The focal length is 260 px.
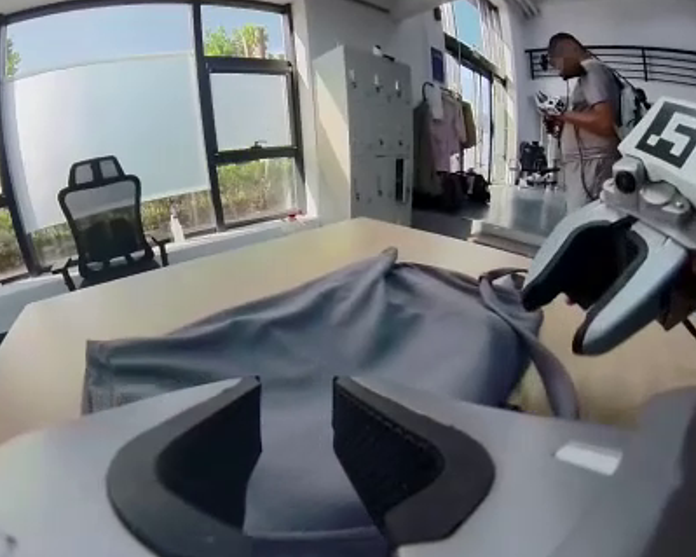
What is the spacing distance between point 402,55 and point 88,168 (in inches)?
132.00

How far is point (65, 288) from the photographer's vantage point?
49.04 inches

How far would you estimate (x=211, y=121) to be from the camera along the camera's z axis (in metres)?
1.777

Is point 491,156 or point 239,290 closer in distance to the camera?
point 239,290

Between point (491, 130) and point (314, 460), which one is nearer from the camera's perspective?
point (314, 460)

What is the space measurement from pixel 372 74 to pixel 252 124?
115.9cm

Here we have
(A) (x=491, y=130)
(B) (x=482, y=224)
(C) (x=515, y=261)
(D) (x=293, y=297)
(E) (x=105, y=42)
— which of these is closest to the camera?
(D) (x=293, y=297)

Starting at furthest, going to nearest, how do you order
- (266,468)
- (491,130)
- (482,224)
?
(491,130) > (482,224) > (266,468)

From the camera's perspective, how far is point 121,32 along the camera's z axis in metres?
1.028

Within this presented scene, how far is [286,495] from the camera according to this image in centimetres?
16.0

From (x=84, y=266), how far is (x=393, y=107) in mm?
2701

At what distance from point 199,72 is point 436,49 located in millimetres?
3179

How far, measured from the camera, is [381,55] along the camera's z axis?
1836 millimetres

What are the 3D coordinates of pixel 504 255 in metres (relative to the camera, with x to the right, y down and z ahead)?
(0.368, -0.046, 0.593)

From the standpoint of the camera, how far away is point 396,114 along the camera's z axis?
215.5cm

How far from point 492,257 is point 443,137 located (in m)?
3.071

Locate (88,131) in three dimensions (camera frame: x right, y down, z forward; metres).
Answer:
(-1.922, -1.104, 1.193)

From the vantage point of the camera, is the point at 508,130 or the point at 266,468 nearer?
the point at 266,468

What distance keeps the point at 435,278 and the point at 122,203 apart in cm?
175.3

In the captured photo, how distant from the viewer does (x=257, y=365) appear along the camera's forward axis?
0.259m

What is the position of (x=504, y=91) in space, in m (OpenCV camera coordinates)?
(3.908, -4.190, 5.082)

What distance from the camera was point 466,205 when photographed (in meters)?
3.364

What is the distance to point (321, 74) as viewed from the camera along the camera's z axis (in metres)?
1.832
